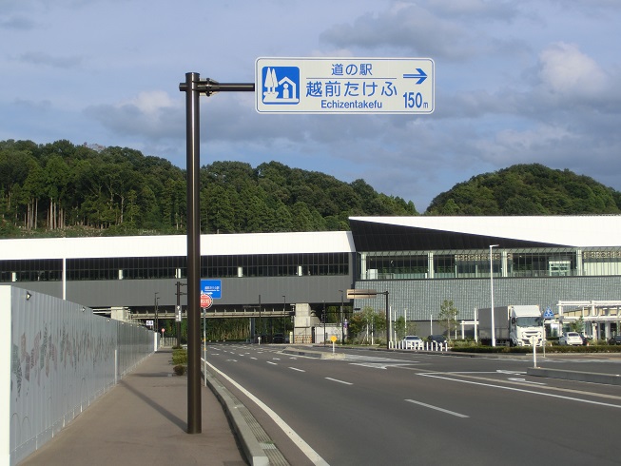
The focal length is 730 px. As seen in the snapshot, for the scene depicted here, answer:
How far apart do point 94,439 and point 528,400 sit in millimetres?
10074

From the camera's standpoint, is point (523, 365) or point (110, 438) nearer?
point (110, 438)

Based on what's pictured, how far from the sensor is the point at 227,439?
37.3 feet

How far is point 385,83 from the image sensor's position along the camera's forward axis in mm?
11250

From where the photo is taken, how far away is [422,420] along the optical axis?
45.1ft

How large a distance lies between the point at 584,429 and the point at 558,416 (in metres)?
1.82

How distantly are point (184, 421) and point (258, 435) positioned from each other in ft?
7.64

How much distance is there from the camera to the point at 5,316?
28.5 feet

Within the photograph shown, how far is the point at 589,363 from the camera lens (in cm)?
3581

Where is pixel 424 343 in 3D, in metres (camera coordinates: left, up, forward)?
(-11.59, -11.26, 74.50)

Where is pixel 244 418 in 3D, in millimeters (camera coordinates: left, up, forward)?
(1225, -3472, 13695)

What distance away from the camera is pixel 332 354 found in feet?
159

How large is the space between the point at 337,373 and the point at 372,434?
57.8 feet

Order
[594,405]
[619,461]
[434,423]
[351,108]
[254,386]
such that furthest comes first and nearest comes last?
[254,386] > [594,405] > [434,423] > [351,108] > [619,461]

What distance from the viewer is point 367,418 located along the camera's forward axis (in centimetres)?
1432

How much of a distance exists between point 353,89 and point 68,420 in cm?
788

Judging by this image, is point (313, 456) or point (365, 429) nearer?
point (313, 456)

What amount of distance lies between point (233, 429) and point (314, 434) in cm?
136

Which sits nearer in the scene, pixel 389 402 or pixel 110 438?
pixel 110 438

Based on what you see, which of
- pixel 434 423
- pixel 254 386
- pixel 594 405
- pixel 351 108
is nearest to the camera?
pixel 351 108

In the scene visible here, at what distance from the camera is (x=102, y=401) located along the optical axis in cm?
1791

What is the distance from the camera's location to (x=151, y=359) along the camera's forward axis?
45.2 m

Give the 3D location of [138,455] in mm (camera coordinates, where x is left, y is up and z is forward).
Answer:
(2404, -3101, 10242)
